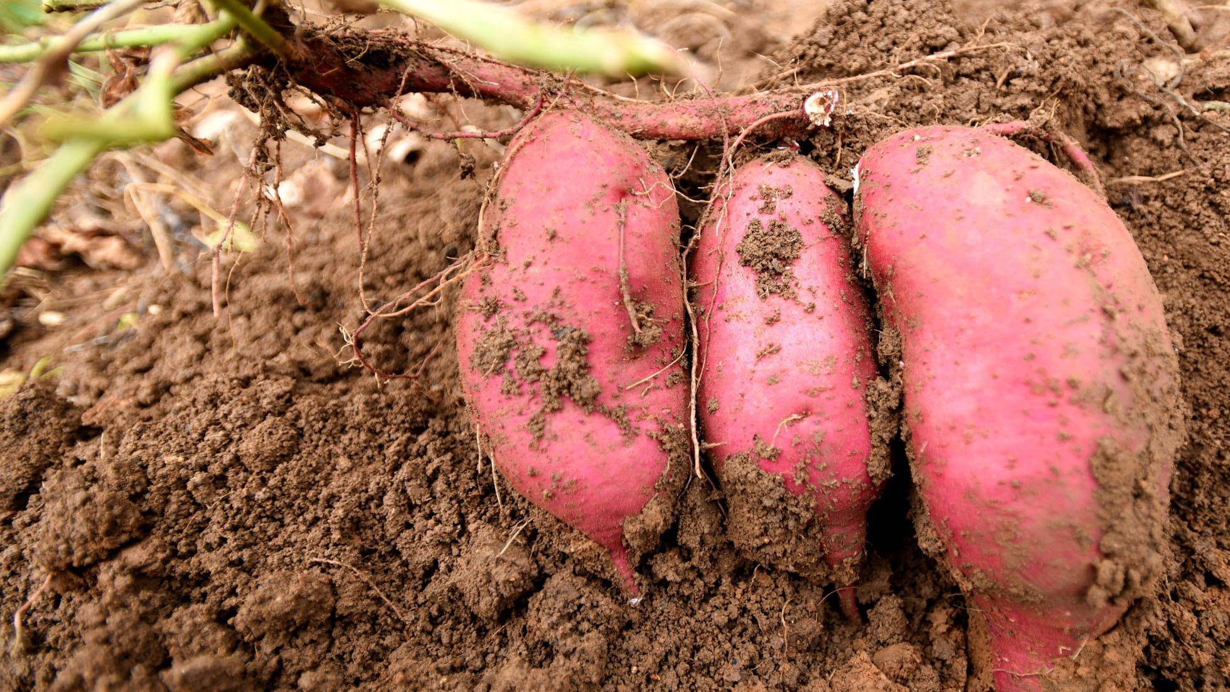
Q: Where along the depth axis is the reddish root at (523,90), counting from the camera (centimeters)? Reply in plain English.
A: Roughly 25.4 cm from the viewpoint.
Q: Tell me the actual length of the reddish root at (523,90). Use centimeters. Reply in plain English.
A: It's 15.3 cm long.
